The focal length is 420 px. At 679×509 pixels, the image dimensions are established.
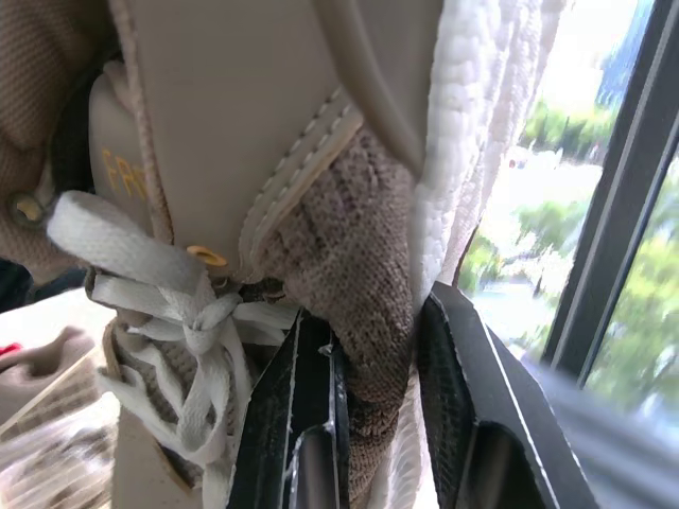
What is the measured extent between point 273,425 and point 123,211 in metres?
0.06

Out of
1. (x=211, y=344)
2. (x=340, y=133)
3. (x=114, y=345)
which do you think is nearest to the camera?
(x=340, y=133)

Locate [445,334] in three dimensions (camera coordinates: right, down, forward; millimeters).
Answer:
(18, 13, 69)

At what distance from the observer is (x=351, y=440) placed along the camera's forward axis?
0.275ft

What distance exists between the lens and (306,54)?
60mm

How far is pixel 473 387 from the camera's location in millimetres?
63

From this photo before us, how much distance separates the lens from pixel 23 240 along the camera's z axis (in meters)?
0.10

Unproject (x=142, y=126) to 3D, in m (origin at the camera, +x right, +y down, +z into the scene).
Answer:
(-0.034, -0.023, 0.072)

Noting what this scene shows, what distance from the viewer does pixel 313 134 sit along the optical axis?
0.206 feet

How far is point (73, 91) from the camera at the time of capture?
89 mm

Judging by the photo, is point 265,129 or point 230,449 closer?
point 265,129

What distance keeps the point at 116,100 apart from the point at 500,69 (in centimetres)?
7.6

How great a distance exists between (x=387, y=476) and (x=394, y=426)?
0.084ft

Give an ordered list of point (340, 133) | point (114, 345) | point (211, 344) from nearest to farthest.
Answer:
point (340, 133), point (211, 344), point (114, 345)

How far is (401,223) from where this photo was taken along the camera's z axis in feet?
0.22

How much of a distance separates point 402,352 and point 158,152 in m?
0.06

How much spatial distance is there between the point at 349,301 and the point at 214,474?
0.06 meters

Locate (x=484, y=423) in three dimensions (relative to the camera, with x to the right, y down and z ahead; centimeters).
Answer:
(2.1, 2.4, 5.9)

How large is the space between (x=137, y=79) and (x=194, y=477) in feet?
0.35

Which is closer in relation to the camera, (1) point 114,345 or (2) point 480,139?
(2) point 480,139

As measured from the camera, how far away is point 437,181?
0.229 ft

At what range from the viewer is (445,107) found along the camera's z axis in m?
0.07
